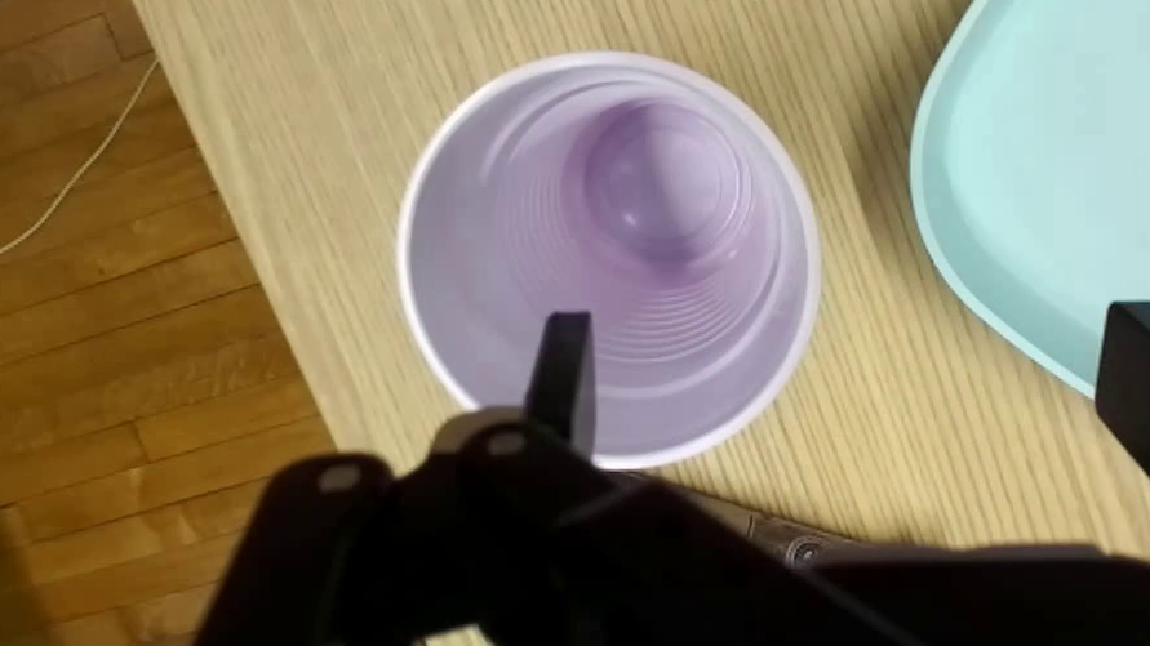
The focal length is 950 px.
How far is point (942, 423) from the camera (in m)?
0.331
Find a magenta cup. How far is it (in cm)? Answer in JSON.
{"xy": [607, 201], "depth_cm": 32.1}
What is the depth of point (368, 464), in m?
0.112
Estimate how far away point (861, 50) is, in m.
0.309
